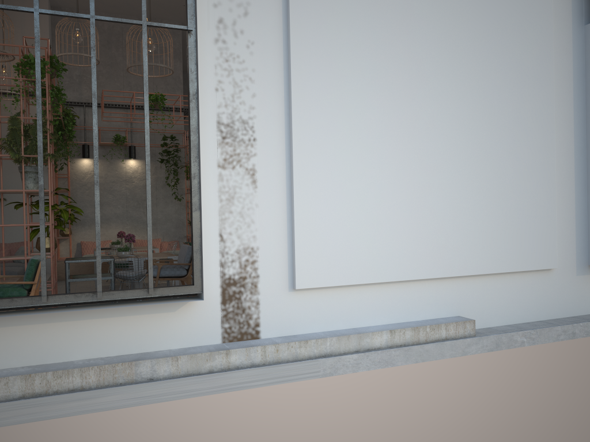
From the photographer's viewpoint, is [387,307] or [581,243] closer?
[387,307]

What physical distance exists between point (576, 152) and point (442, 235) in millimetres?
2657

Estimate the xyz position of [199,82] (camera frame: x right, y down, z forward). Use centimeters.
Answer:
(-98, -143, 528)

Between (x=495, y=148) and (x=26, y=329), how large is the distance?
578cm

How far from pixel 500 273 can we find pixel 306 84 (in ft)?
11.8

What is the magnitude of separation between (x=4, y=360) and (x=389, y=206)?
4.25 m

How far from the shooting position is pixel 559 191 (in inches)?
283

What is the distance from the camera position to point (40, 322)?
4.72 meters

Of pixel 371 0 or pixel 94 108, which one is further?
pixel 371 0

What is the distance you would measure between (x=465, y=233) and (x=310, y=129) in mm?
2446

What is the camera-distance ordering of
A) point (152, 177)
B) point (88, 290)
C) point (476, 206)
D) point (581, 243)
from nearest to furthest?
point (476, 206) < point (581, 243) < point (88, 290) < point (152, 177)

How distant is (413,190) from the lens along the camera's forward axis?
20.3 ft

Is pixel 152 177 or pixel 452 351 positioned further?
pixel 152 177

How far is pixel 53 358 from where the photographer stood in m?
4.76

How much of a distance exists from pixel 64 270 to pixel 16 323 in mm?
9043

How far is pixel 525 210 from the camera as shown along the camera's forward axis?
6845mm

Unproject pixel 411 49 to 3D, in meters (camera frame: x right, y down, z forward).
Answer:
(1.41, -2.07, 6.16)

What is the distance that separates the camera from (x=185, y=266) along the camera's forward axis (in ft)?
23.8

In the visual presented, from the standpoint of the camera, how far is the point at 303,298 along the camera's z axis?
5.71 m

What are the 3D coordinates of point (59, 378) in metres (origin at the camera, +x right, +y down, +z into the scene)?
(-2.08, 1.40, 4.52)

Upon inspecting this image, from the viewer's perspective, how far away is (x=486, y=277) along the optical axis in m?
6.69

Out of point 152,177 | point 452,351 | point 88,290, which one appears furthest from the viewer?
point 152,177

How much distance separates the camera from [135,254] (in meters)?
9.84
